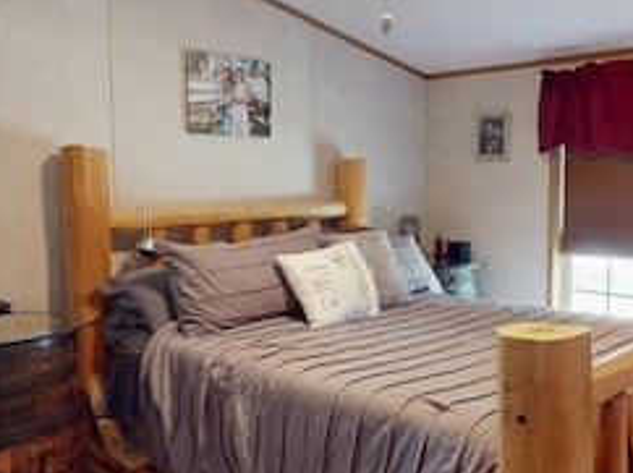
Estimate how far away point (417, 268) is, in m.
3.363
